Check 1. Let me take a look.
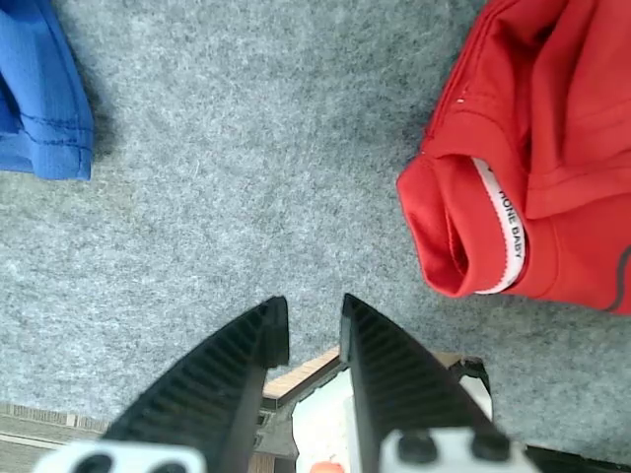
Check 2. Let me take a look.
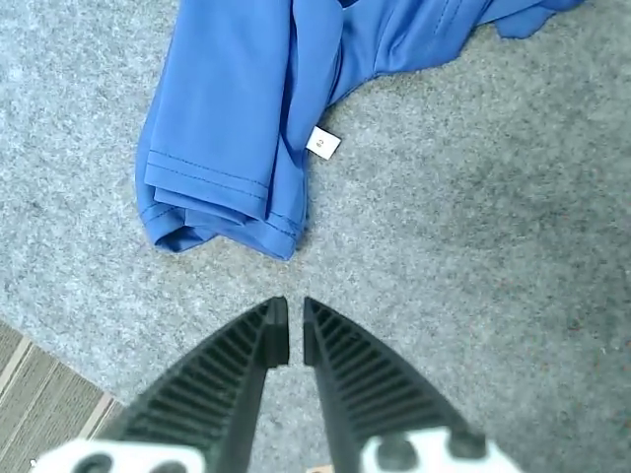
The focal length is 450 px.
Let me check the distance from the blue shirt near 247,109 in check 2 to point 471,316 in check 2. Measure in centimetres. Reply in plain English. Between the blue shirt near 247,109 in check 2 and point 471,316 in check 2, the distance is 14.8 cm.
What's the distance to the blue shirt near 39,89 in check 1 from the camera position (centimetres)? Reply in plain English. The z-distance from the camera to the blue shirt near 39,89 in check 1 is 10.9 cm.
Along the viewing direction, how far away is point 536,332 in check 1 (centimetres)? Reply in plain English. Along the camera's viewing axis, point 536,332 in check 1 is 19.4 cm out.
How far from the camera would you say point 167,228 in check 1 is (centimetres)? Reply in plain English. Point 167,228 in check 1 appears at a camera distance of 14.9 cm.
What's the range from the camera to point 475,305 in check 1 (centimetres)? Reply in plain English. In camera coordinates, point 475,305 in check 1 has a depth of 18.2 cm.
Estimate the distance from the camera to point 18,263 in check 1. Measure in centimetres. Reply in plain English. The distance between the lens and point 18,263 in check 1 is 15.2 cm.
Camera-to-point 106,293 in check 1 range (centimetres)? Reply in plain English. By my estimate, point 106,293 in check 1 is 16.2 cm from the camera.
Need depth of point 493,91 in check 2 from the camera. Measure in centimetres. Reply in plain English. From where the picture was taken, point 493,91 in check 2 is about 20.8 cm away.
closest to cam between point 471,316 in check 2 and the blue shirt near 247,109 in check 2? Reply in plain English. Weighing point 471,316 in check 2 against the blue shirt near 247,109 in check 2 for camera distance, the nearer is the blue shirt near 247,109 in check 2.
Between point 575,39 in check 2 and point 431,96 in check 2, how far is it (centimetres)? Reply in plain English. Point 431,96 in check 2 and point 575,39 in check 2 sit about 6.9 cm from each other.
